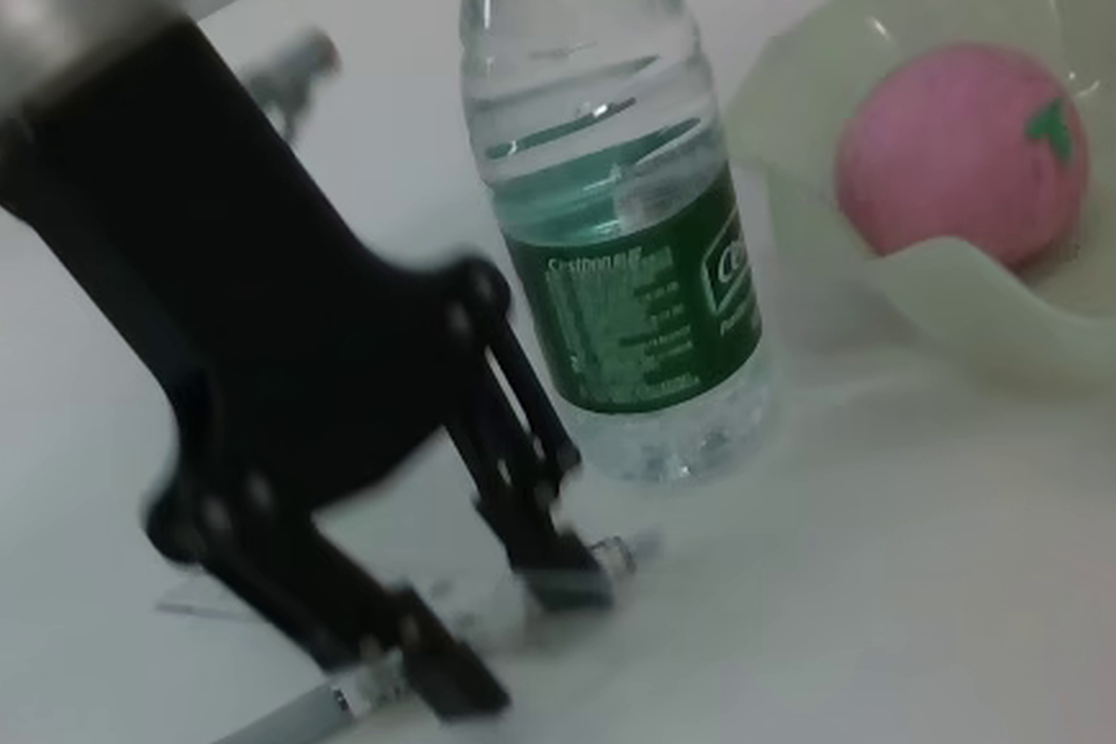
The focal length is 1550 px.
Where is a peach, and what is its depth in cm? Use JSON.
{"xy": [958, 155], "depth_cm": 41.5}
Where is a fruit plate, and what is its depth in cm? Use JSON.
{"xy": [1012, 339], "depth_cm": 38.8}
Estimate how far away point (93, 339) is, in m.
0.606
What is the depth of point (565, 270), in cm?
38.8
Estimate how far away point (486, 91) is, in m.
0.371
